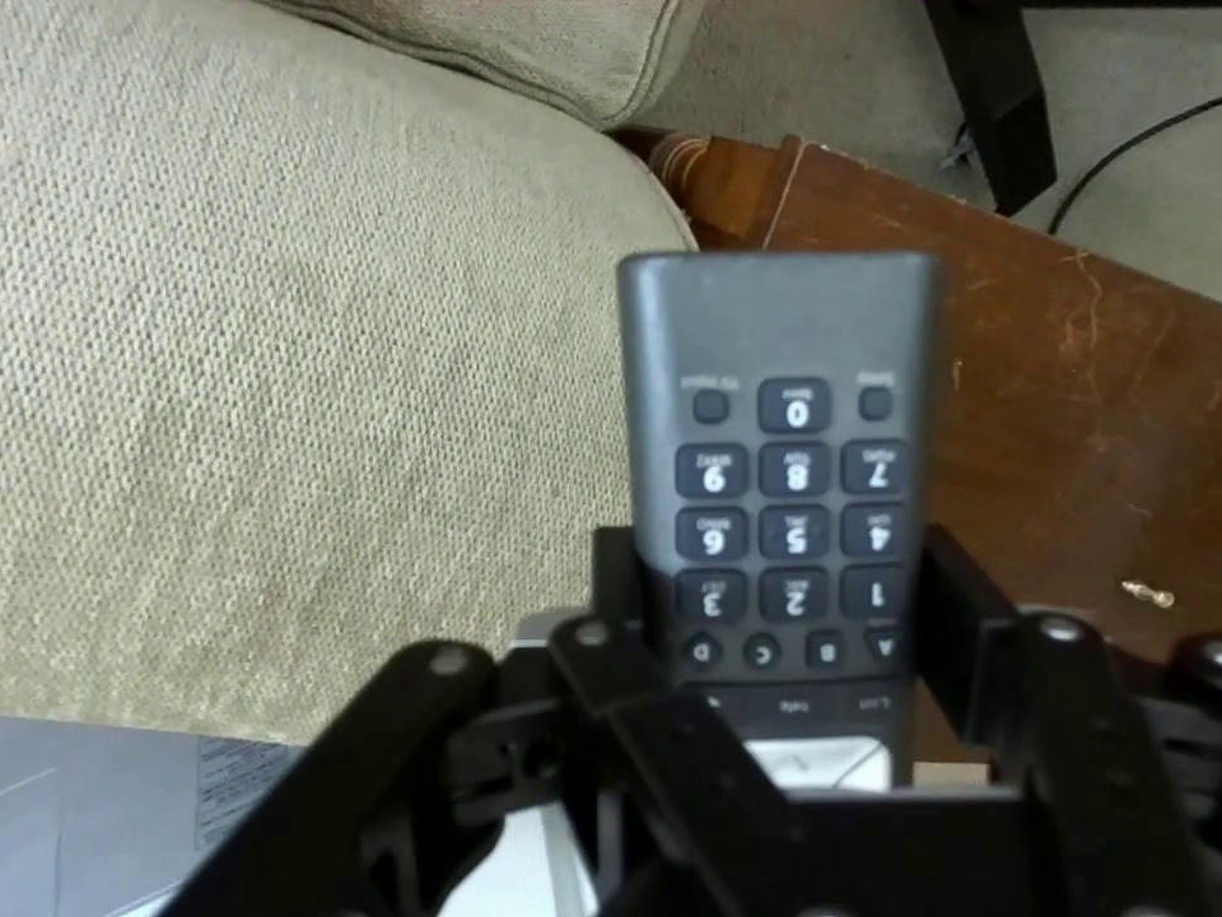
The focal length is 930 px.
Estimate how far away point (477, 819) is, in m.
0.116
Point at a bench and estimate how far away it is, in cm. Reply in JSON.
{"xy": [1132, 422], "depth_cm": 64.7}
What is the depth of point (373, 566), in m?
0.341
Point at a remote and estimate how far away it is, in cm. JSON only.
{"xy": [783, 490], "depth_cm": 14.5}
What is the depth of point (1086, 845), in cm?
7.9
